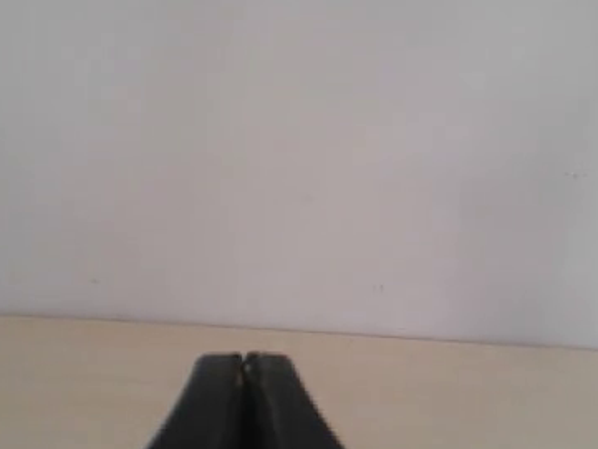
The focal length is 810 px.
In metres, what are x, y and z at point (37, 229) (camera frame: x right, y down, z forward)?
(-0.212, 0.004, 0.649)

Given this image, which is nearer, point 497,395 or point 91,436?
point 91,436

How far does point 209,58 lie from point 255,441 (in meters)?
0.56

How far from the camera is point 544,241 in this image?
0.74 meters

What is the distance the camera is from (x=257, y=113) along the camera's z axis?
64.8cm

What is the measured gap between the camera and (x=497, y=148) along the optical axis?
0.70 metres

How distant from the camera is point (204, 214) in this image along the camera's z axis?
0.67m

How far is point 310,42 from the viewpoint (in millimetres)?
635

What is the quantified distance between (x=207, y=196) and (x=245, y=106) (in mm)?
81

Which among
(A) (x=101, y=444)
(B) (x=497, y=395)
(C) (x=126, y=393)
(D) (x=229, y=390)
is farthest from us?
(B) (x=497, y=395)

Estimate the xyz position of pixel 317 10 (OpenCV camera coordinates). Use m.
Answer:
(0.014, -0.165, 0.627)

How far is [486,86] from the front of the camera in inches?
26.68

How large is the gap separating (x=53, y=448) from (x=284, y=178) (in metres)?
0.28

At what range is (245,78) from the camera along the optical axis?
2.084ft

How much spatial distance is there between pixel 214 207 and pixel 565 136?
304 mm

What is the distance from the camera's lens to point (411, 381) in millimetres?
669

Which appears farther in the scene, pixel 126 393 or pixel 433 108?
pixel 433 108

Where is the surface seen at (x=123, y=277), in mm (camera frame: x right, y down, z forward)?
(-147, 45, 677)

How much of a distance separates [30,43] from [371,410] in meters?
0.37

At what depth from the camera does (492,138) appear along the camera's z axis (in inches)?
27.37

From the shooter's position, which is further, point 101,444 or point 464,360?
point 464,360

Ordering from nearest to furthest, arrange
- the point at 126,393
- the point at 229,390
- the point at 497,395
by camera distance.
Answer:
the point at 229,390
the point at 126,393
the point at 497,395

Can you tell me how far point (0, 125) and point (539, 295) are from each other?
1.612ft
